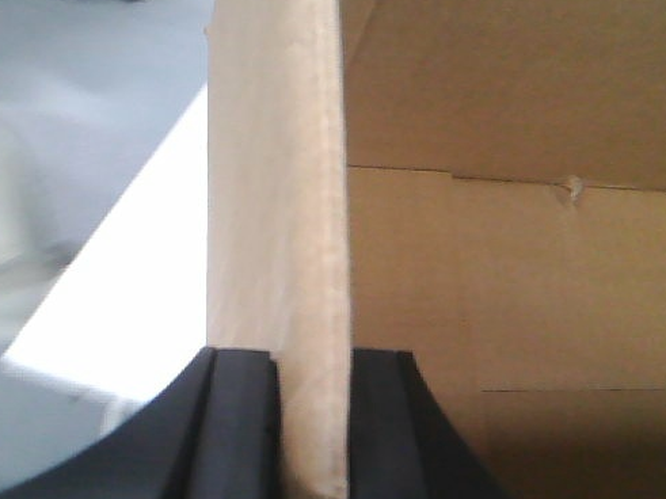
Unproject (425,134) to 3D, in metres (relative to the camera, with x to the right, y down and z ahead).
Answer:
(0.047, -0.059, 0.344)

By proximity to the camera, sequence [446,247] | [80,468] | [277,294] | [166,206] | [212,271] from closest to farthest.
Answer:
[80,468] → [277,294] → [212,271] → [446,247] → [166,206]

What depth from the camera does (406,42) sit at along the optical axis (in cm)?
27.6

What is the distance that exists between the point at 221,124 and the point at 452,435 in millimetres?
177

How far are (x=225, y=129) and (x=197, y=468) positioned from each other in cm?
16.7

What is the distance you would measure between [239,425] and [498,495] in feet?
0.110

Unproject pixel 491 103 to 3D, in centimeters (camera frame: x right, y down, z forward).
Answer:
(7.6, -7.0, 32.5)

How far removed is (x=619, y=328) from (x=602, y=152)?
0.317 feet

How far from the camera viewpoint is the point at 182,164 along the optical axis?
710mm

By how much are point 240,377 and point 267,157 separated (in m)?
0.048

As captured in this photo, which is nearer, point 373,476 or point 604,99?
point 373,476

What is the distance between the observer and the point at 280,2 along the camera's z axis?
0.402 feet

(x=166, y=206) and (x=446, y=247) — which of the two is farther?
(x=166, y=206)

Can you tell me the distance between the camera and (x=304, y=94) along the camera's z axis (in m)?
0.106

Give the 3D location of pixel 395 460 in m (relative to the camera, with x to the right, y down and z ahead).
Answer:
(0.008, 0.026, 0.084)

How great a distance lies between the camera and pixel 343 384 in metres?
0.088

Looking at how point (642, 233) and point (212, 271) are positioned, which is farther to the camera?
point (642, 233)

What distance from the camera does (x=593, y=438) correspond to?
0.349 meters

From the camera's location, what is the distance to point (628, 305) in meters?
0.381

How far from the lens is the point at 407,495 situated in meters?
0.078

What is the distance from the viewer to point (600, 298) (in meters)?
0.378

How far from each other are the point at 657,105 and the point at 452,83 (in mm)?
108

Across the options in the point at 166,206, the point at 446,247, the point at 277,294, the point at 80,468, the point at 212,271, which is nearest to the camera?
the point at 80,468
